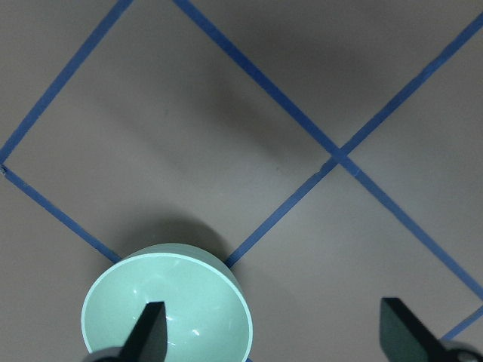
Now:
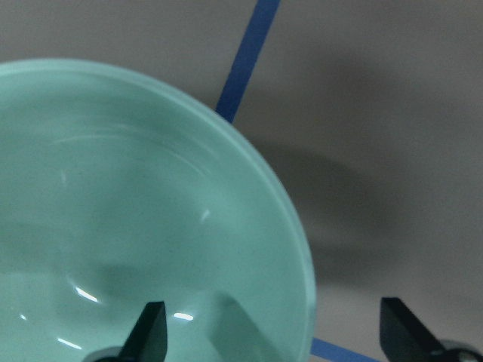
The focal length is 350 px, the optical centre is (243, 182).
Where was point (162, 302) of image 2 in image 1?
on the gripper
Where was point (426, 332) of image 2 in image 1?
on the gripper
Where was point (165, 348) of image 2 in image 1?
on the gripper
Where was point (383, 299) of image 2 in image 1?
on the gripper
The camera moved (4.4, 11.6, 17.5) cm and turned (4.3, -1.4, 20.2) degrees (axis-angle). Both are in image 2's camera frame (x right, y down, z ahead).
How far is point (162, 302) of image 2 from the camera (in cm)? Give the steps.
Same point in image 1: it moves with the camera, so can't triangulate
Depth by eye ~ 14.2 cm
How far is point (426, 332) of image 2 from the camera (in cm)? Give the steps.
Same point in image 1: it moves with the camera, so can't triangulate
Depth by eye ~ 11.6 cm
